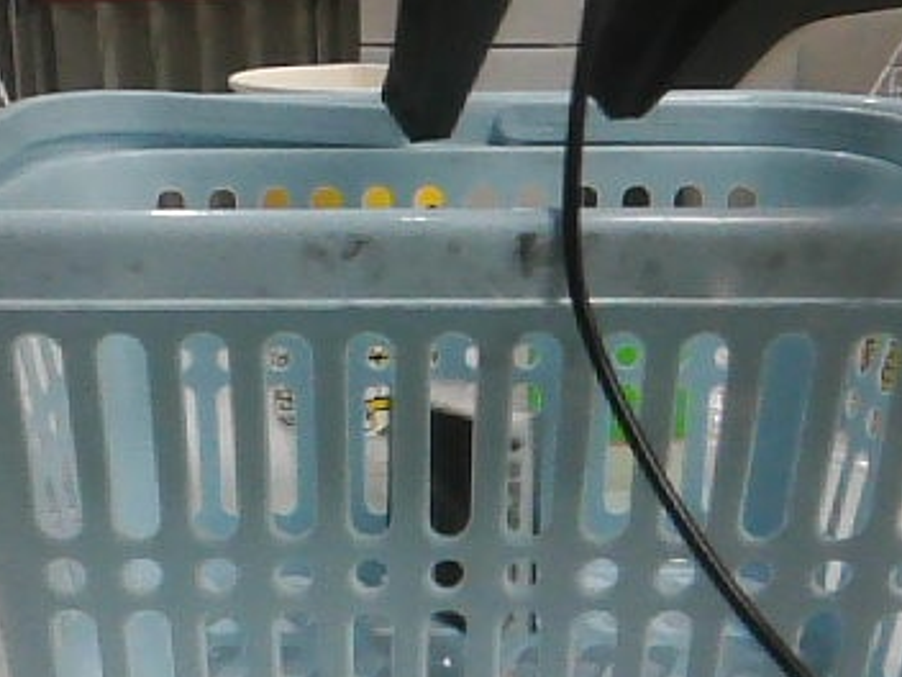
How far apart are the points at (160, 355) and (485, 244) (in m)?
0.080
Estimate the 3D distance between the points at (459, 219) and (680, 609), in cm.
11.7
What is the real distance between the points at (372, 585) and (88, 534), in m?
0.071
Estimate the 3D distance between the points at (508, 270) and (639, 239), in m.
0.027
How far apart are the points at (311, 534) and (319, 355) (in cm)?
4.7
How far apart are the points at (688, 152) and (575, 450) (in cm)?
21.1
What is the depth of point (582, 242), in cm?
25.5
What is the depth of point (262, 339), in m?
0.286
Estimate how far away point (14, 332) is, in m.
0.286
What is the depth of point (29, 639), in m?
0.331
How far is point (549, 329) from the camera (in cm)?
28.3
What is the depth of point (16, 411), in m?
0.297
